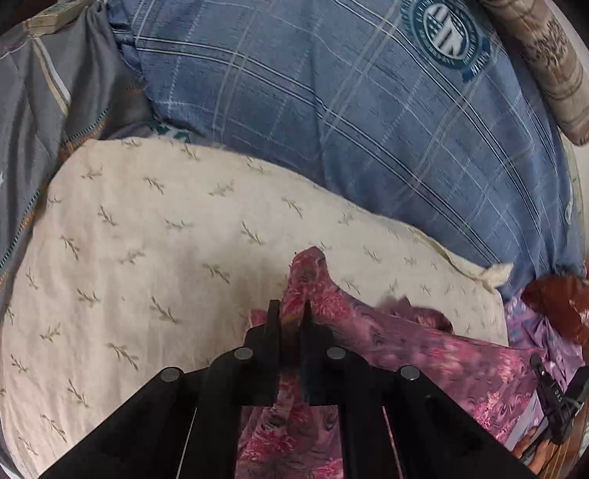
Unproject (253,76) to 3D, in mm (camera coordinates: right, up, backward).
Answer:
(-51, 207, -251)

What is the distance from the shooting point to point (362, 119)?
293mm

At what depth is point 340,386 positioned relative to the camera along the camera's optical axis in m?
0.068

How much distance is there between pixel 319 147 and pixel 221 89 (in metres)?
0.154

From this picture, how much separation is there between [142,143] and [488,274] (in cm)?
65.7

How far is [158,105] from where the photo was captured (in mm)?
250

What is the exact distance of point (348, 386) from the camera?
6.3cm

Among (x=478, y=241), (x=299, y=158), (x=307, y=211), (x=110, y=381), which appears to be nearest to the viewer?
(x=110, y=381)

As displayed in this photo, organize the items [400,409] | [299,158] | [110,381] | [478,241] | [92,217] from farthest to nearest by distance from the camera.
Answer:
1. [478,241]
2. [299,158]
3. [92,217]
4. [110,381]
5. [400,409]

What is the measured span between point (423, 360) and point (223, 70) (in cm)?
38.0

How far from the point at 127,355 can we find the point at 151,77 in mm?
324

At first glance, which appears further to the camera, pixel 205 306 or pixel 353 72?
pixel 353 72

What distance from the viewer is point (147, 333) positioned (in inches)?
5.21

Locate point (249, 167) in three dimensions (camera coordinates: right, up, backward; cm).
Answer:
(-4.5, 7.3, -23.2)

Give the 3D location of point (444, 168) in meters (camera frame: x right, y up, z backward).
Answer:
(0.252, 0.121, -0.335)

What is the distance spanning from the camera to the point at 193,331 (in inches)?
5.81

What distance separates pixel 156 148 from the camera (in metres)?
0.193

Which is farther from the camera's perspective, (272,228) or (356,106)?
(356,106)

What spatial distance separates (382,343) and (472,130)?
0.389 meters

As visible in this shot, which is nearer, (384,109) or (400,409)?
(400,409)

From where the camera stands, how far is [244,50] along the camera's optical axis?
0.752 feet

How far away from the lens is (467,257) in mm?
424

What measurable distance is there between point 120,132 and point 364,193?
0.355m
